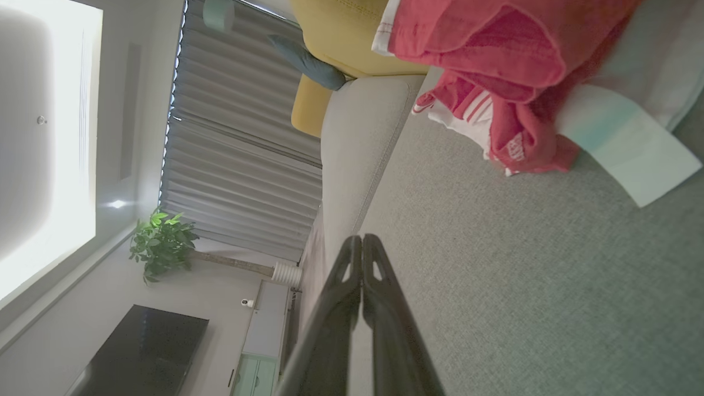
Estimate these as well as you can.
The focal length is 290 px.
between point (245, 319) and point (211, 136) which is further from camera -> Point (211, 136).
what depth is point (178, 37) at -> Approx. 3.28 meters.
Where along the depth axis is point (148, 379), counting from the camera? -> Approx. 2.09 meters.
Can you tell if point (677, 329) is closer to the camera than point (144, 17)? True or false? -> True.
